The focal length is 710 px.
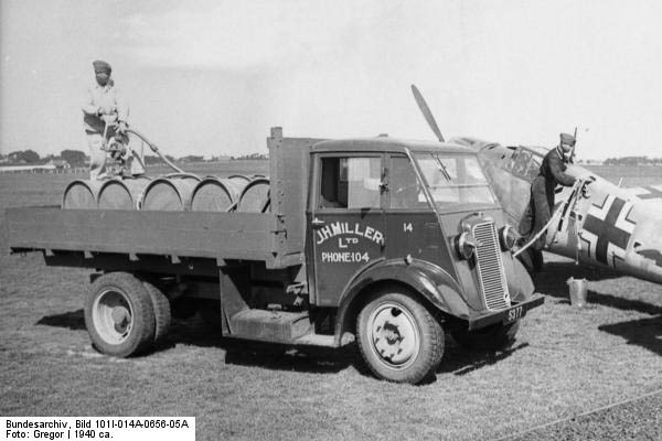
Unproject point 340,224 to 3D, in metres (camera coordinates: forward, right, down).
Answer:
(6.98, 0.09, 0.04)

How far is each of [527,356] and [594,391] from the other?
1254 millimetres

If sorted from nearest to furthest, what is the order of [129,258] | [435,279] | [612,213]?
[435,279], [129,258], [612,213]

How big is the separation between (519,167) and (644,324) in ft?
11.2

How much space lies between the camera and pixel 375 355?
263 inches

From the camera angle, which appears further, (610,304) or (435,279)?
(610,304)

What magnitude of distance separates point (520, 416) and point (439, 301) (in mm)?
1160

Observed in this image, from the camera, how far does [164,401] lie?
20.7 ft

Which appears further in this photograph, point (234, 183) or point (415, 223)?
point (234, 183)

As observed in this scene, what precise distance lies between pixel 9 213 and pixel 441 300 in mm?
5457

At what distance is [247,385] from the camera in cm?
680

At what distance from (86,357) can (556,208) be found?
22.8ft

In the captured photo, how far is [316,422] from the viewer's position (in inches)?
225

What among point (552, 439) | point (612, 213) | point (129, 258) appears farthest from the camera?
point (612, 213)

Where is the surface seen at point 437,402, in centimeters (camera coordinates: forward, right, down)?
(609, 91, 156)

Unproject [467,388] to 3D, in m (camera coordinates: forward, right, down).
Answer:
(6.50, 1.24, 1.54)

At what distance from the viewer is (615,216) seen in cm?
963

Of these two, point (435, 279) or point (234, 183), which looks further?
point (234, 183)

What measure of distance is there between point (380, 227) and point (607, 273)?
791 centimetres

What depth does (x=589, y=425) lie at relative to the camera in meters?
5.34

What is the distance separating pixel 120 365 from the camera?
7.66 m

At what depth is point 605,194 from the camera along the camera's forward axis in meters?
10.0

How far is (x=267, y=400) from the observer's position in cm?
632
